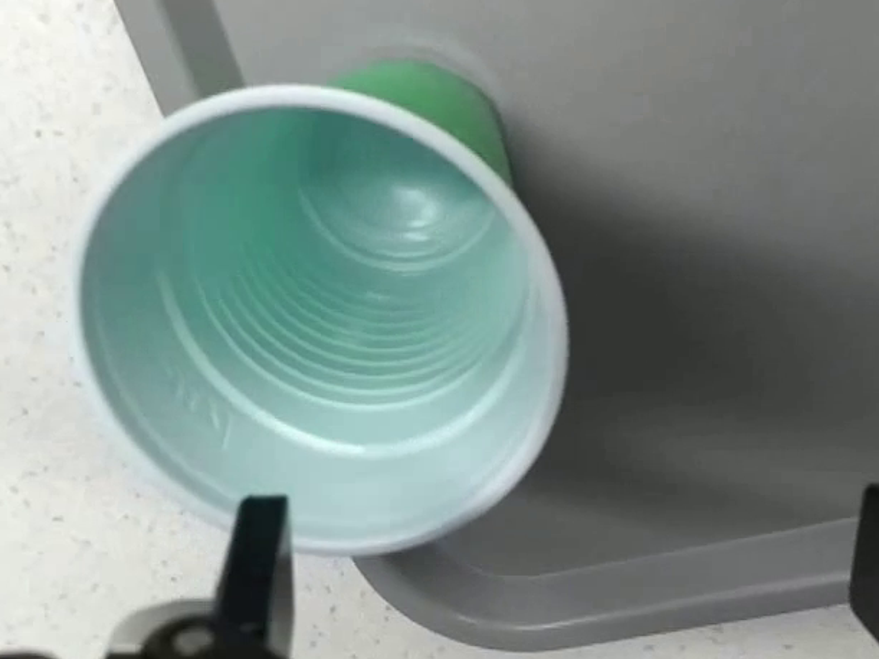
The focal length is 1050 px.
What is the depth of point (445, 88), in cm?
25.6
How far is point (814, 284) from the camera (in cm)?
29.2
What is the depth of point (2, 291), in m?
0.333
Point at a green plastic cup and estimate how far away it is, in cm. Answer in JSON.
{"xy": [318, 320], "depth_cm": 26.5}
